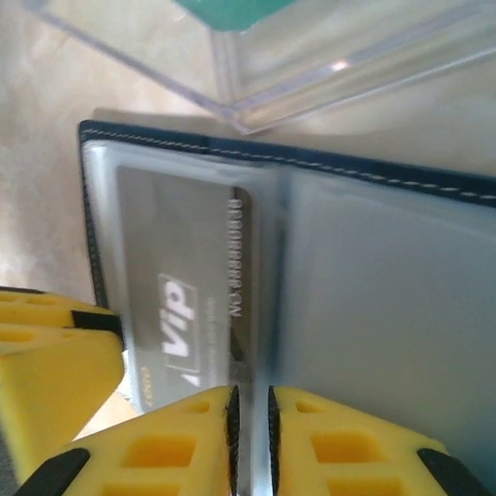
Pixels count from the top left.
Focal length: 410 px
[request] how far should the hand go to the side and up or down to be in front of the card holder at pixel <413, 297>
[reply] Right by 1.1 inches, up by 1.3 inches
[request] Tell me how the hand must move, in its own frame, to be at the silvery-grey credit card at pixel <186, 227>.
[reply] Left by 0.6 inches, up by 1.4 inches, forward by 0.9 inches
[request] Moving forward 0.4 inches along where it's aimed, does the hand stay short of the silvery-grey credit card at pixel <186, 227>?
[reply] Yes
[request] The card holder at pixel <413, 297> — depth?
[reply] 2.9 inches
